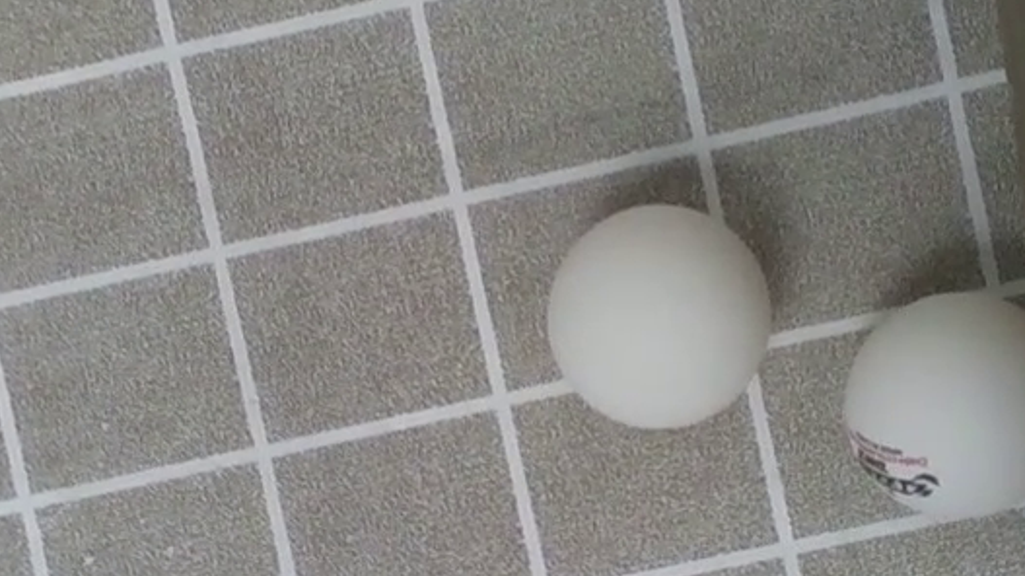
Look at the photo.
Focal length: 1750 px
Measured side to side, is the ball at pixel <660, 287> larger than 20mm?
Yes.

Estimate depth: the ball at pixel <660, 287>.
301mm.

